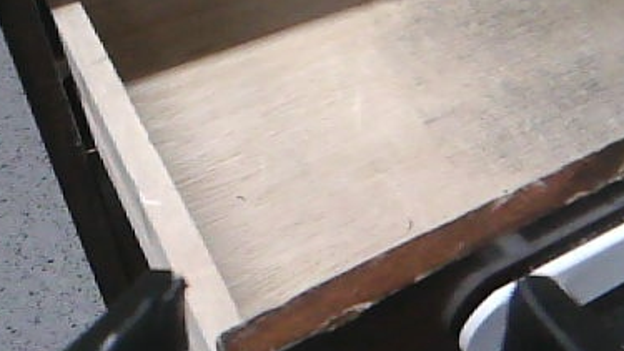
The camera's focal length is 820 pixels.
hand lateral shift for the drawer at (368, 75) - 1.0 cm right
end effector advance needed to reach the drawer - 19.4 cm
